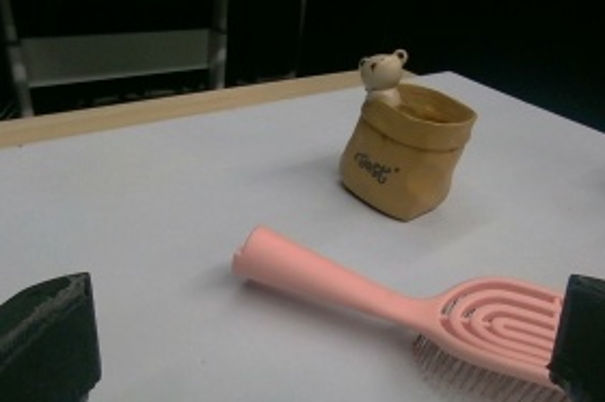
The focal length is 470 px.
**Question:** If someone viewed this photo upside down, would the handle @ <275, 262> look lower than the small tan paper pouch @ <405, 145> to them?
**Answer:** No.

**Question:** If I'm looking into the lens and want the handle @ <275, 262> moved next to the small tan paper pouch @ <405, 145>, do I move it to my left or right?
**Answer:** Left.

**Question:** When swapping the pink hairbrush @ <487, 320> and the handle @ <275, 262>, which object travels toward the left of the frame: the handle @ <275, 262> or the pink hairbrush @ <487, 320>?
**Answer:** The pink hairbrush.

